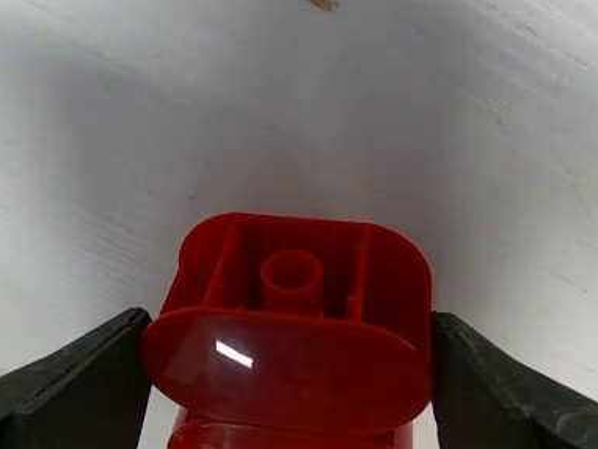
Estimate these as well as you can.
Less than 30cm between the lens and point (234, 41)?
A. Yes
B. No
A
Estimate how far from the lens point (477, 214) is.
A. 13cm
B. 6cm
A
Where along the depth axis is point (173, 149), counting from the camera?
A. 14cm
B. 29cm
A
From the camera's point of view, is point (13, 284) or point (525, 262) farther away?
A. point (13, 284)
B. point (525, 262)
A
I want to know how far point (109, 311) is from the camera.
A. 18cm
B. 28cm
A
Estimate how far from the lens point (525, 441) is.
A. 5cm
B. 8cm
B
